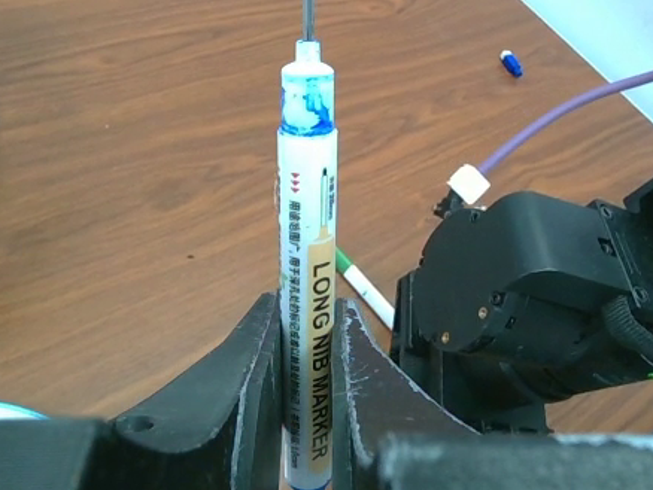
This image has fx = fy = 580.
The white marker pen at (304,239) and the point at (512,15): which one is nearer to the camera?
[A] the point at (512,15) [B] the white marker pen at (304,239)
[B] the white marker pen at (304,239)
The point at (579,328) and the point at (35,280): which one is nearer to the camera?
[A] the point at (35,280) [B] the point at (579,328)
[B] the point at (579,328)
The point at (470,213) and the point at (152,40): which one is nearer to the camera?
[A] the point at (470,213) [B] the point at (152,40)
[A] the point at (470,213)
